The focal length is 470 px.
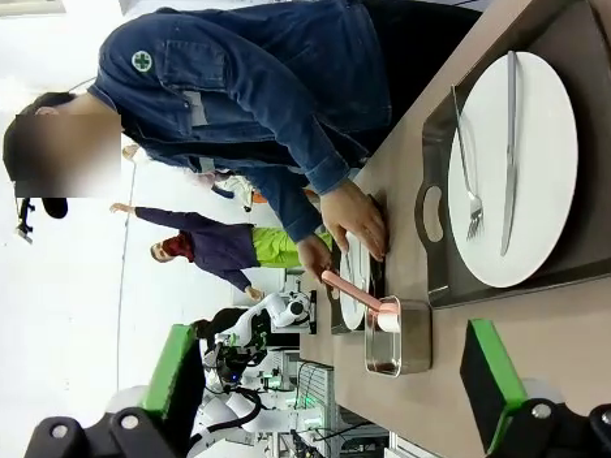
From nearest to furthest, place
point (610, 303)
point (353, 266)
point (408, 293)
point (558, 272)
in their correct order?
point (610, 303), point (558, 272), point (408, 293), point (353, 266)

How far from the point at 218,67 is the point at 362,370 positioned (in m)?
0.713

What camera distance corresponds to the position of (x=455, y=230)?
592 mm

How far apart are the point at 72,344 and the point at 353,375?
5.087m

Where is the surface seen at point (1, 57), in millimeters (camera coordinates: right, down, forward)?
(-3571, -1921, 4443)

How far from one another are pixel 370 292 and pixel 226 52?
568 millimetres

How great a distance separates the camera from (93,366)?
5.171 m

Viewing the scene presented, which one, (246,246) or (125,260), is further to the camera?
(125,260)

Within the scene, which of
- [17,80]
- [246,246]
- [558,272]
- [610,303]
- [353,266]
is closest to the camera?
[610,303]

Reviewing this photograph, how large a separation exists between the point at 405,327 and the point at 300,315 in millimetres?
2098

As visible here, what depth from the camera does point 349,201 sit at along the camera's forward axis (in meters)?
0.905

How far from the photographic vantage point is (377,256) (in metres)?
0.938

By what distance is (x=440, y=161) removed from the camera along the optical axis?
26.60 inches

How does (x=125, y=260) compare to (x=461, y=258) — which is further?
(x=125, y=260)

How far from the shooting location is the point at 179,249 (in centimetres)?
354.3

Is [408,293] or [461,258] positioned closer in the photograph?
[461,258]

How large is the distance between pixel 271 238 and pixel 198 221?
57.4 cm

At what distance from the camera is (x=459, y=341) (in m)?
0.603

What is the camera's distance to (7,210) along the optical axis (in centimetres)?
503.8

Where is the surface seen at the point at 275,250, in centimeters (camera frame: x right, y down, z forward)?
(-23.0, 16.5, 361.4)

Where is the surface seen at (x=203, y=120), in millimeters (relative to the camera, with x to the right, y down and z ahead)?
(-211, -221, 939)

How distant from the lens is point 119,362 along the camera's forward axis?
5.267 meters

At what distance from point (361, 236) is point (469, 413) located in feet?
1.455
